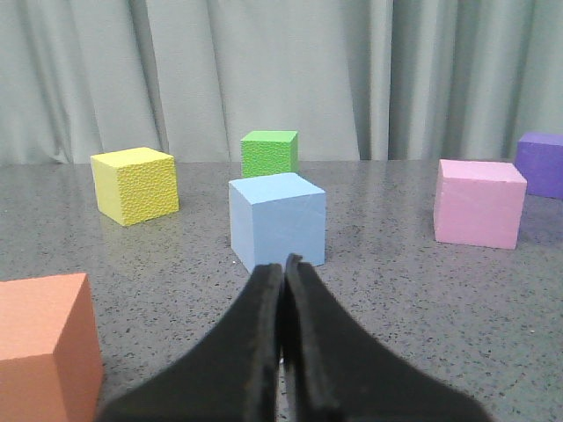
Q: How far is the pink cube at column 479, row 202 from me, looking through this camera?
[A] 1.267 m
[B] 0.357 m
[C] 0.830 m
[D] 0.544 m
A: [B] 0.357 m
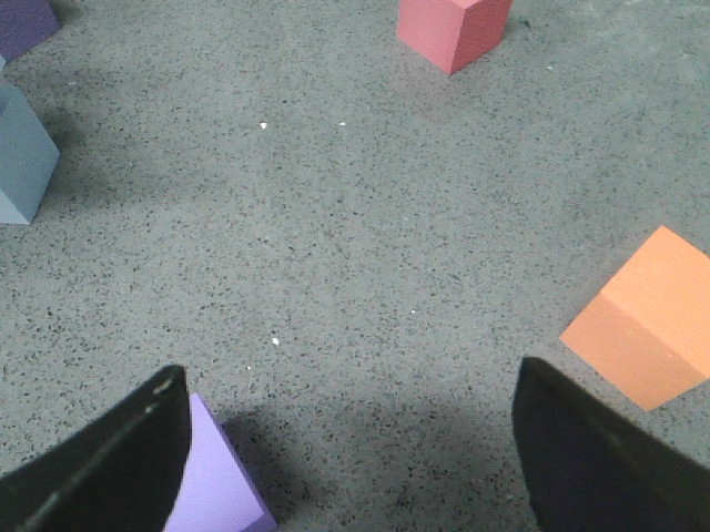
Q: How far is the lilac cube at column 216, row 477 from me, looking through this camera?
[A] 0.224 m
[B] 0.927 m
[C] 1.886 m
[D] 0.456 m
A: [A] 0.224 m
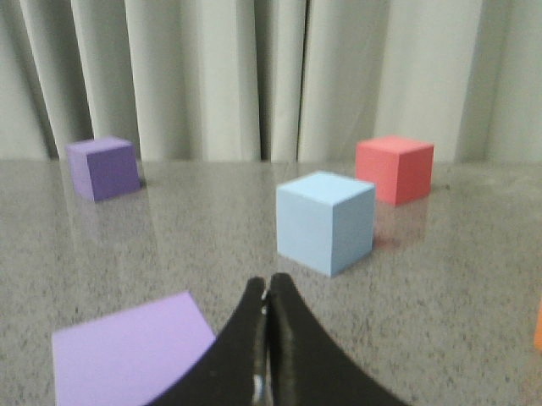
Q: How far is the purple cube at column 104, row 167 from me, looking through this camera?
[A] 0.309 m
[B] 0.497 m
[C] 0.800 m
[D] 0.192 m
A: [B] 0.497 m
